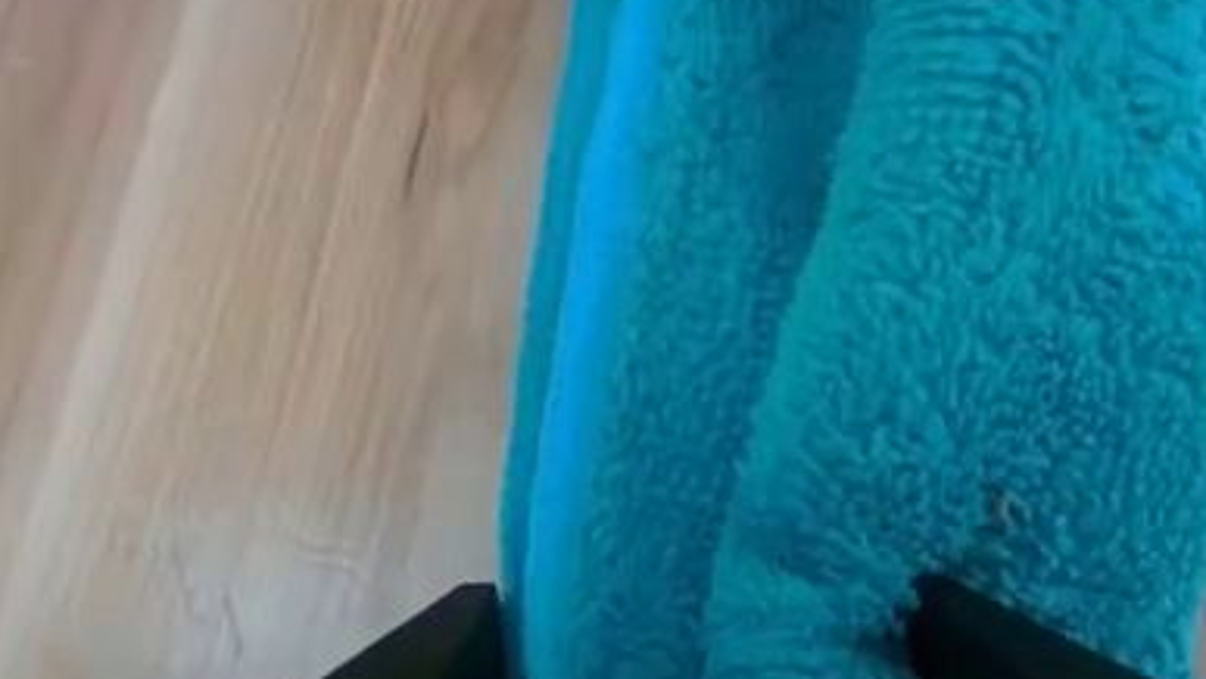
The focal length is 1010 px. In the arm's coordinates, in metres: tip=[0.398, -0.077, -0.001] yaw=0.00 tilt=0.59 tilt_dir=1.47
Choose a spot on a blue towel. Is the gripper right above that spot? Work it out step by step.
Blue towel: at (880, 365)
Where the gripper would land: (694, 624)
Gap right in the picture ≈ 0.018 m
Gap up in the picture ≈ 0.025 m
Picture right, in the arm's axes = (cos(yaw), sin(yaw)) = (cos(0.00), sin(0.00)) = (1.000, 0.000)
Picture up, in the arm's axes = (-sin(yaw), cos(yaw)) = (0.000, 1.000)
Move = gap right × picture right + gap up × picture up = 0.018 × (1.000, 0.000) + 0.025 × (0.000, 1.000) = (0.018, 0.025) m
Goal = tip + move = (0.398, -0.077) + (0.018, 0.025) = (0.416, -0.052) m
Distance to move = √(0.018² + 0.025²) = 0.031 m
Lined up (within 0.02 m)? 0.031 ≥ 0.02, so no
